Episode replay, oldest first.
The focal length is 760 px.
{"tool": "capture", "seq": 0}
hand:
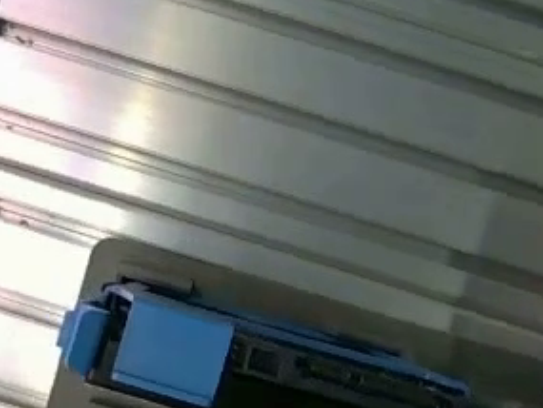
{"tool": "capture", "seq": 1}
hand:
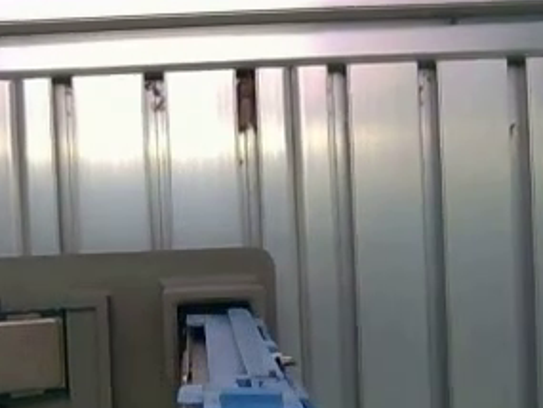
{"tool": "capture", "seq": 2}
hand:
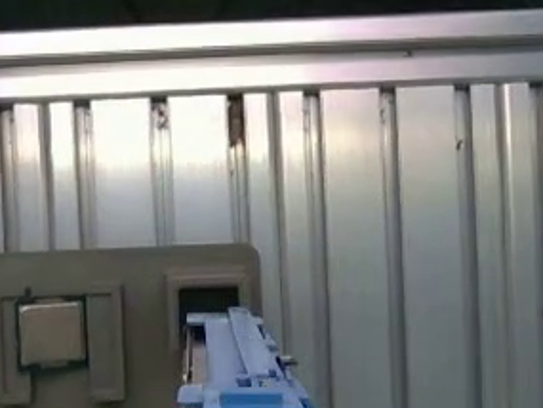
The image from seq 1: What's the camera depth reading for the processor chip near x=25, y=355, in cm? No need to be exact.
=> Looks like 30cm.
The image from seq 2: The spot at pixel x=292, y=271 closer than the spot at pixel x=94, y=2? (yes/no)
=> Yes.
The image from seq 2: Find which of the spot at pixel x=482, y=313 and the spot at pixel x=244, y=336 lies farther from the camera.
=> The spot at pixel x=482, y=313 is the farther one.
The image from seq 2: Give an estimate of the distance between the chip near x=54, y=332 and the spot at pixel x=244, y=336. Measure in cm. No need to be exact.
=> Estimated: 20cm.
